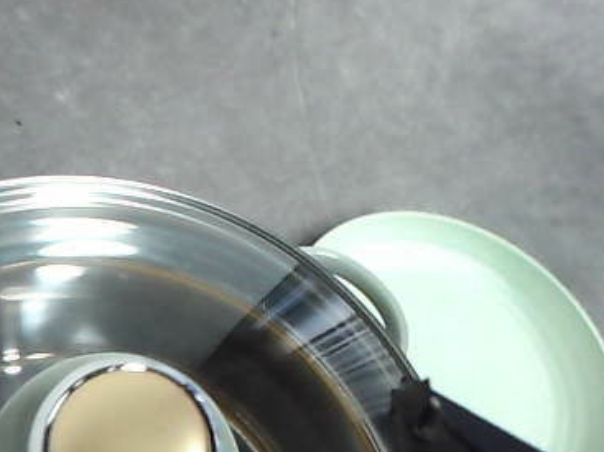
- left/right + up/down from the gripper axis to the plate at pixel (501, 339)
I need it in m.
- The gripper should go 0.193m right and 0.143m down.
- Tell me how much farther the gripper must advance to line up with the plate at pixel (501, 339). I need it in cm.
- 30.7cm from the fingertips.
